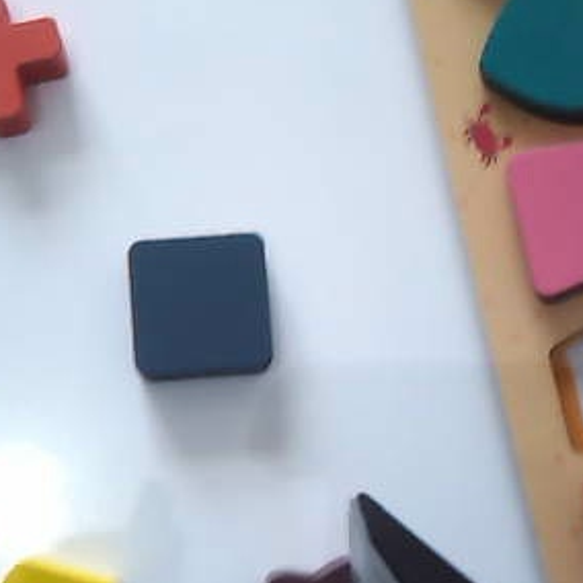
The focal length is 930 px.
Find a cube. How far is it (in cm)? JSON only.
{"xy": [200, 308], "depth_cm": 23.3}
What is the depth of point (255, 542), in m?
0.227
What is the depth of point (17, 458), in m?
0.243
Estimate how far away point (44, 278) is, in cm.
24.9
